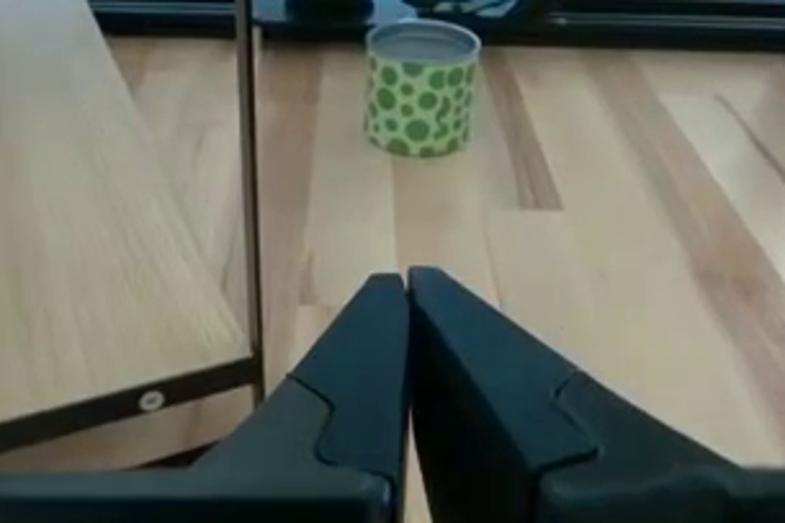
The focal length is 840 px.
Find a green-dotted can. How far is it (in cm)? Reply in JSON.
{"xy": [423, 50], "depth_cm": 47.6}
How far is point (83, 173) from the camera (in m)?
0.365
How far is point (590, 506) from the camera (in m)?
0.051
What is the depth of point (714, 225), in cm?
41.9
